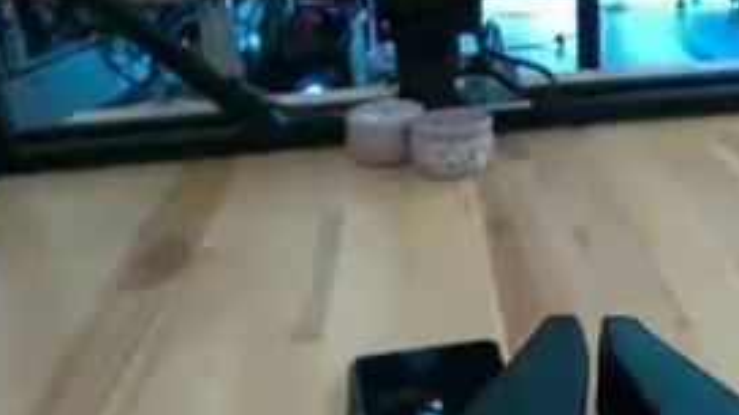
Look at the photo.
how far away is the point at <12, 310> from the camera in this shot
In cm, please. 54.8 cm
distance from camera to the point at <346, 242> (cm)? 57.9 cm
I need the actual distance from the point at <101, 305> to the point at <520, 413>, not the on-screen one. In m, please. 0.493 m
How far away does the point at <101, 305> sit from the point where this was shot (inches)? 21.3 in
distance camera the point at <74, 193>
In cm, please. 73.1 cm
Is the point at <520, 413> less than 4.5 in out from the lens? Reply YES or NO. YES
